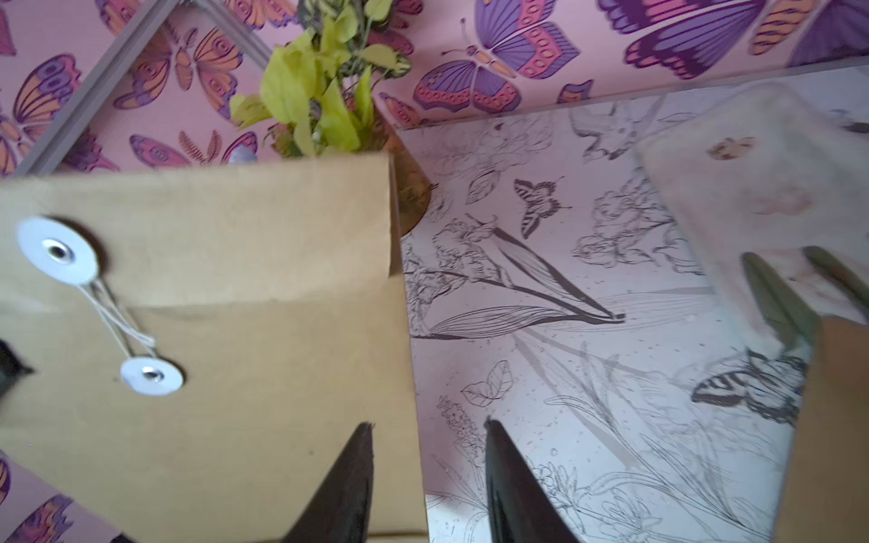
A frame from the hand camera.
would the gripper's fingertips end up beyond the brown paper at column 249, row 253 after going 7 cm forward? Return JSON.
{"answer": true}
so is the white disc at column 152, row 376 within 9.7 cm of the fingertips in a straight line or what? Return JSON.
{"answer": false}
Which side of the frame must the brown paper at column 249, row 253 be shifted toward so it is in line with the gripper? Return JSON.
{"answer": "right"}
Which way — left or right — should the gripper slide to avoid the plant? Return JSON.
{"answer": "right"}
